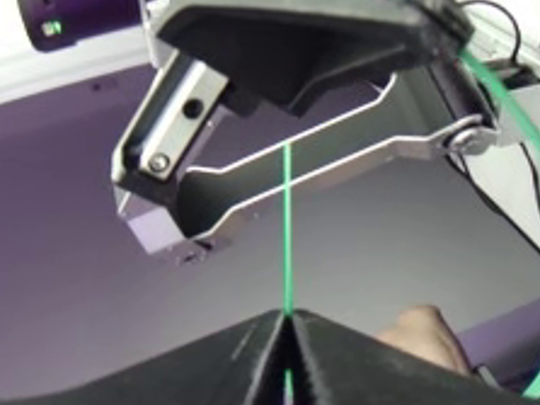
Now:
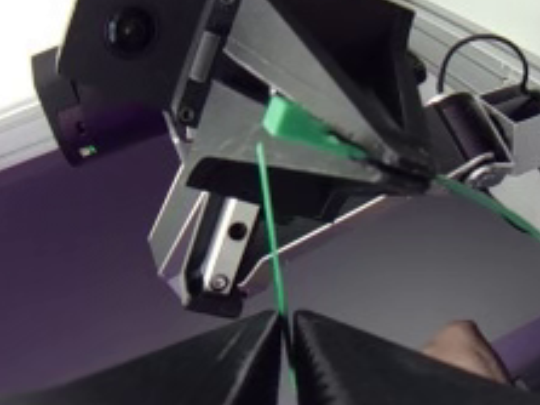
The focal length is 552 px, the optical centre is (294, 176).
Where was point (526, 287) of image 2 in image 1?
[496, 277]
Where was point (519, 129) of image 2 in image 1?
[506, 99]
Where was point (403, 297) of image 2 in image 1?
[364, 282]
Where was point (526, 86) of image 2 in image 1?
[516, 59]
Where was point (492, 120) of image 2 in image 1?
[480, 87]
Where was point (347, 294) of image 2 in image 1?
[308, 276]
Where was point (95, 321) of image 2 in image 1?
[52, 285]
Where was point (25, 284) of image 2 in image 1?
out of view
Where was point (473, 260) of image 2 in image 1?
[437, 252]
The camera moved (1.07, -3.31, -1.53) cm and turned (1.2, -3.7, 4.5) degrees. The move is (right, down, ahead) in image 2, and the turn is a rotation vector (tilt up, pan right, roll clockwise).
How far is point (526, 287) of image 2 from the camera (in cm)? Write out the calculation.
Same point in image 1: (496, 277)
Lens distortion: too large to triangulate
Depth by eye ≈ 154.5 cm
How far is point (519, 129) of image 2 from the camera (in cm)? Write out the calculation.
Same point in image 1: (506, 99)
Lens distortion: too large to triangulate
Depth by eye ≈ 45.4 cm
